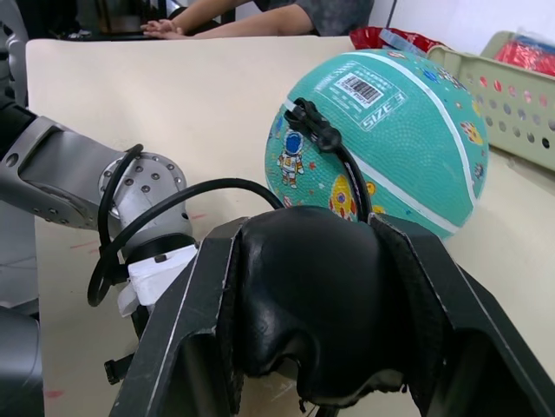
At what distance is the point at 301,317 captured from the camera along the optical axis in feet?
0.21

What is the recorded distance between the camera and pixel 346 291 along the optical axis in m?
0.07

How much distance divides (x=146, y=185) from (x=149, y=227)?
0.116 ft

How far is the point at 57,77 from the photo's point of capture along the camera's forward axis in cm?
49.9

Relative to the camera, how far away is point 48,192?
20.8cm

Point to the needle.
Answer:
[303, 121]

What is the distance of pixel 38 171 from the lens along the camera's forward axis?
0.21 meters

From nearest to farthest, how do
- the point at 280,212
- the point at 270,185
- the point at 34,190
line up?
the point at 280,212, the point at 34,190, the point at 270,185

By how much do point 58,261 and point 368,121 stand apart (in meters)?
0.26

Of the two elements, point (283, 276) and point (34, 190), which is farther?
point (34, 190)

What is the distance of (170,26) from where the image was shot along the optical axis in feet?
3.45

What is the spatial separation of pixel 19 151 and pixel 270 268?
21.4 cm

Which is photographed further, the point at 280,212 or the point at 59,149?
the point at 59,149

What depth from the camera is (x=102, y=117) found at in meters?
0.43

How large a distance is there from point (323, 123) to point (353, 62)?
2.82 inches

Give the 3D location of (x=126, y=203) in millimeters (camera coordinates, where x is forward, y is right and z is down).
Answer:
(218, -100, -1)

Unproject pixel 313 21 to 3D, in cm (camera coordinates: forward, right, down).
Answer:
(102.1, 10.3, -56.2)

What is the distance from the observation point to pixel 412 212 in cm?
23.0
